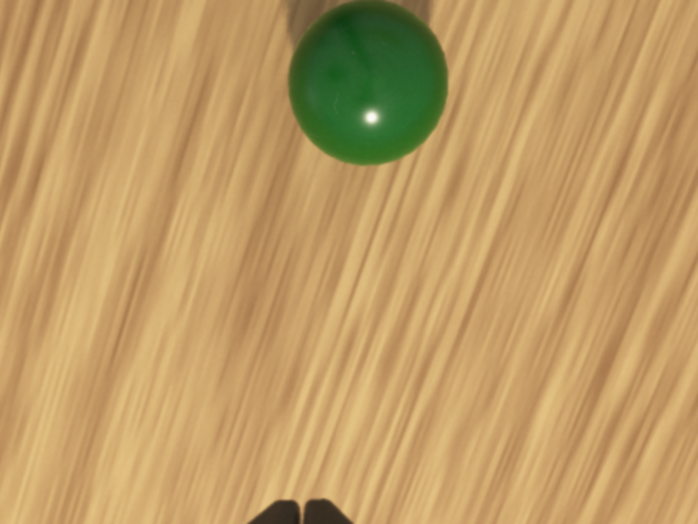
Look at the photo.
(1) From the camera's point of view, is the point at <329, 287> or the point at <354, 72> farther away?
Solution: the point at <329, 287>
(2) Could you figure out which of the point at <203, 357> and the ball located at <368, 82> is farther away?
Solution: the point at <203, 357>
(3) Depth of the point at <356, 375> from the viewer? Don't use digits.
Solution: twenty-five centimetres
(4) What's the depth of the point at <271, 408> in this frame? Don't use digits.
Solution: twenty-five centimetres
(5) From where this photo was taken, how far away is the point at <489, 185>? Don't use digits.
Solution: twenty-four centimetres
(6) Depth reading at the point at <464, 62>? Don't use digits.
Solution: twenty-three centimetres
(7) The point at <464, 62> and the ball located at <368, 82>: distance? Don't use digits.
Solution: seven centimetres
